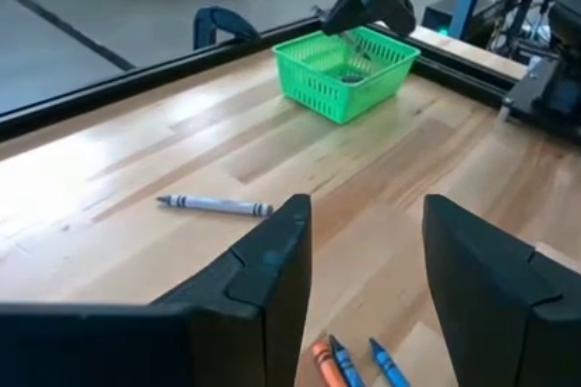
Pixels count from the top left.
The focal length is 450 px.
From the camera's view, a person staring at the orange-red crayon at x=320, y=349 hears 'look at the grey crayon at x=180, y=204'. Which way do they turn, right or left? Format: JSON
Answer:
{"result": "left"}
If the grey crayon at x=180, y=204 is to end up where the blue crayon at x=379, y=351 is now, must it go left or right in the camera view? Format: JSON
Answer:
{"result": "right"}
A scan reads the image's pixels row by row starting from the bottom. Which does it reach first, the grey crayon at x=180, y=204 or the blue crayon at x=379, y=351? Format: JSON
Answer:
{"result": "the blue crayon"}
